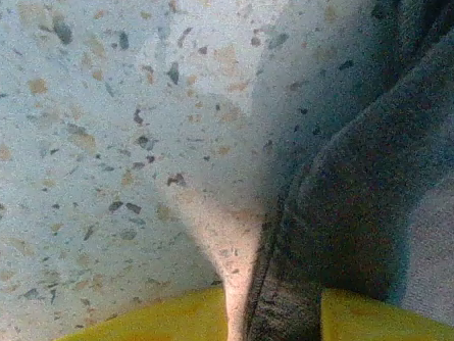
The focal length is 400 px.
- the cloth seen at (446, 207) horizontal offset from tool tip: 4.3 cm to the right.
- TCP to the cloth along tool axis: 1.7 cm.
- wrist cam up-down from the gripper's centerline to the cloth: 1.7 cm up.
